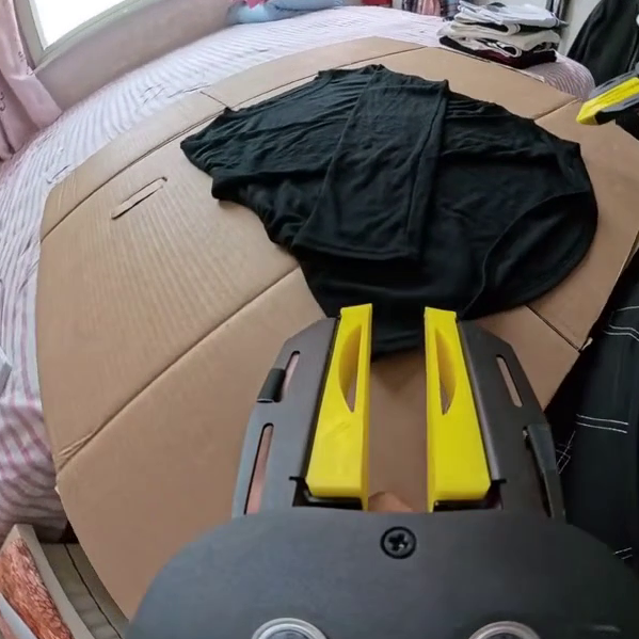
Looking through the camera, point <538, 221> is about 0.29 m away.
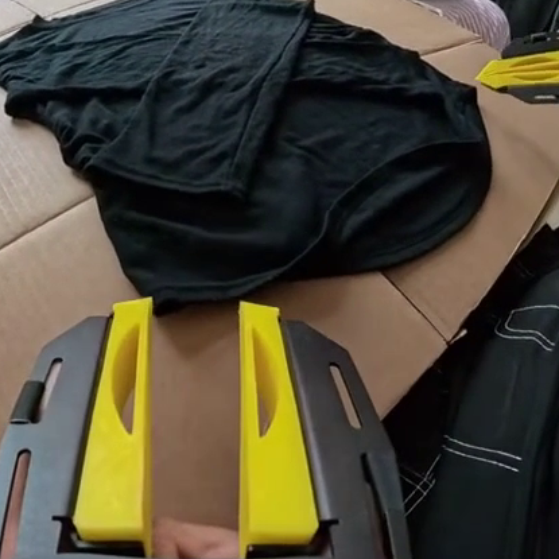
Looking through the camera, point <6, 388> is about 0.19 m away.
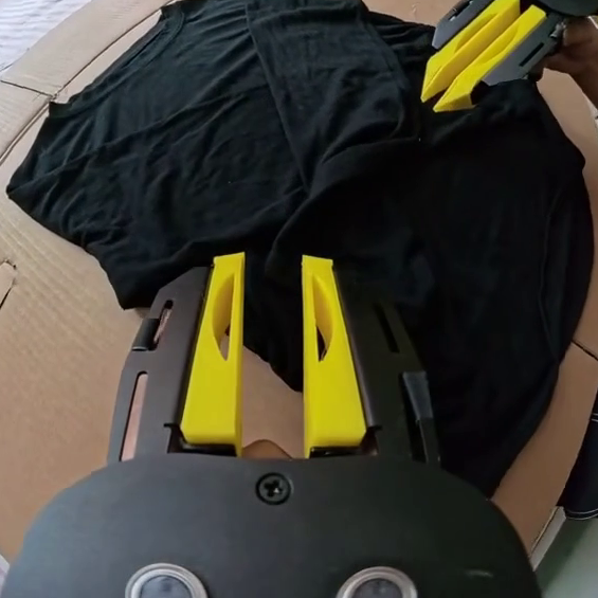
Looking through the camera, point <282, 177> is about 0.24 m away.
